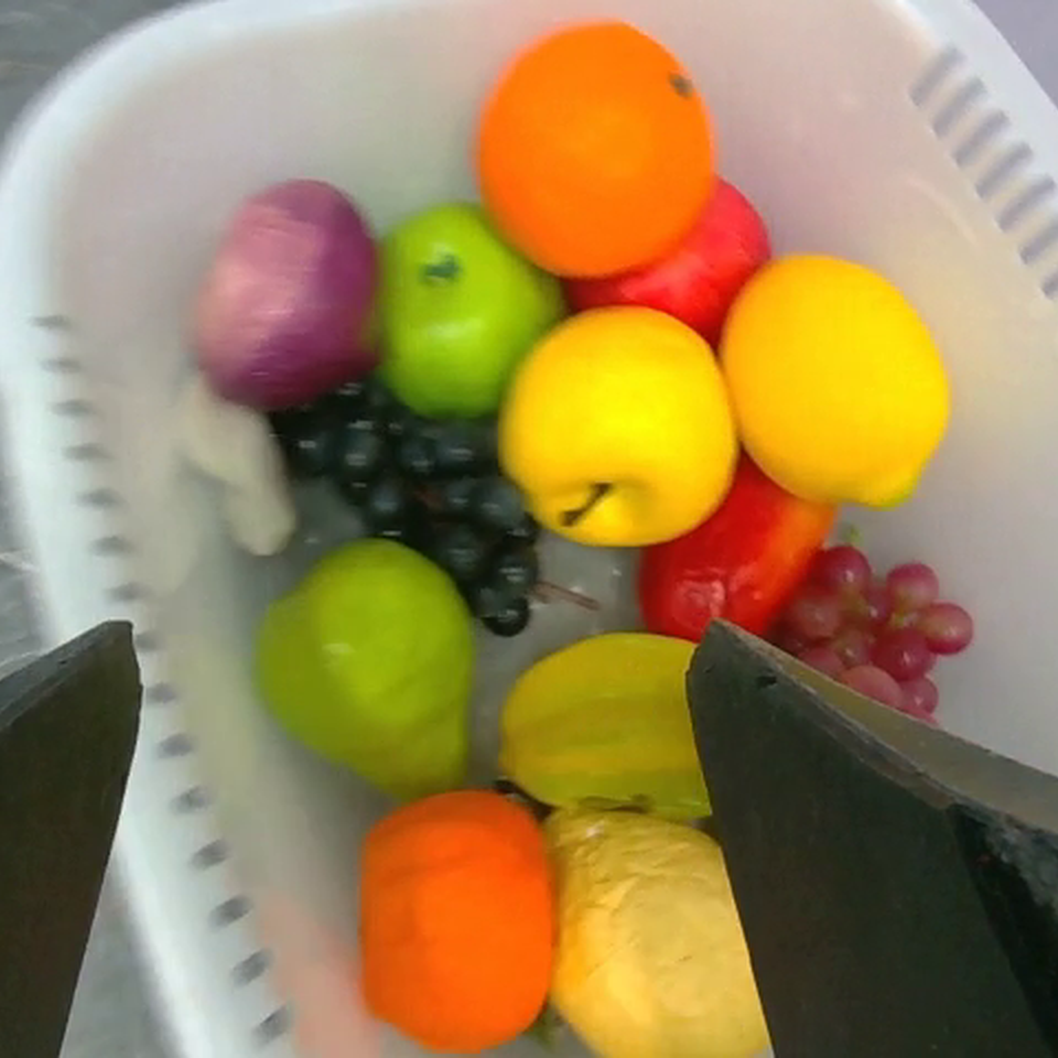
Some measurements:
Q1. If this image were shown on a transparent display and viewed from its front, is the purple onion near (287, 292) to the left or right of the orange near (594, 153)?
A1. Left

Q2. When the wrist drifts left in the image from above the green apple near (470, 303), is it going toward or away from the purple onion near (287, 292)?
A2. Toward

